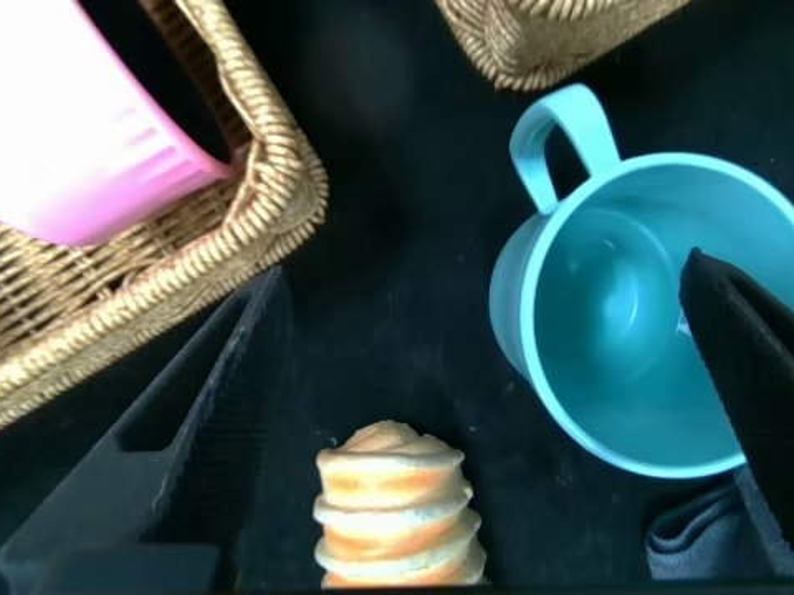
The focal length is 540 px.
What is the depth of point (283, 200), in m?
0.149
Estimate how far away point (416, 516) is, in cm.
18.5
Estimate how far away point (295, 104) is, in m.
0.212
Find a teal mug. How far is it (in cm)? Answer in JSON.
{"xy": [591, 329], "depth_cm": 21.4}
